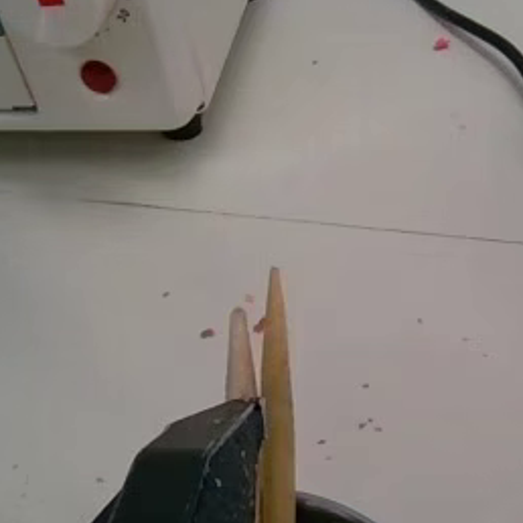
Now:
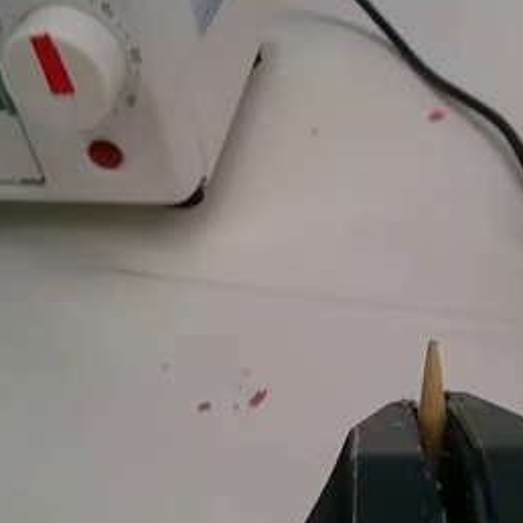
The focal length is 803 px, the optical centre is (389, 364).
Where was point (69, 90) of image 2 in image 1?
[58, 0]
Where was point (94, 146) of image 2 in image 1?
[86, 68]
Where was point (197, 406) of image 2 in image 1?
[199, 333]
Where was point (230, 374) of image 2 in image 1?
[232, 301]
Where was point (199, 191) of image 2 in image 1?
[197, 119]
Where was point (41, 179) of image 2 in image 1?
[33, 106]
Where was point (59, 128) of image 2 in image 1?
[49, 47]
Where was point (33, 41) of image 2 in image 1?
out of view
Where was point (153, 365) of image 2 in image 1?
[152, 295]
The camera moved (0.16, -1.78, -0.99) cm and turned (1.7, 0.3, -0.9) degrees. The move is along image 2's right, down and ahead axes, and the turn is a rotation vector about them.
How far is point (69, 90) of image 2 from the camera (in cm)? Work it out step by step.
Same point in image 1: (58, 0)
Lens distortion: small
With the camera's turn undone = (58, 0) rotated by (-1.7, -0.3, 0.9) degrees = (63, 23)
Disparity in y = 23 - 90 = -67 px
Pixels from centre = 23 - 364 = -341 px
Depth = (focal length × move down - pixels from centre × move ahead) / disparity = (803 × (-1.78) - (-341) × (-0.99)) / (-67) = (-1429.34 - 337.59) / (-67) = -1766.93 / (-67) = 26.4 cm
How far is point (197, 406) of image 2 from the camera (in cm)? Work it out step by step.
Same point in image 1: (199, 333)
Lens distortion: small
With the camera's turn undone = (199, 333) rotated by (-1.7, -0.3, 0.9) degrees = (195, 354)
Disparity in y = 354 - 406 = -52 px
Pixels from centre = 354 - 364 = -10 px
Depth = (focal length × move down - pixels from centre × move ahead) / disparity = (803 × (-1.78) - (-10) × (-0.99)) / (-52) = (-1429.34 - 9.9) / (-52) = -1439.24 / (-52) = 27.7 cm
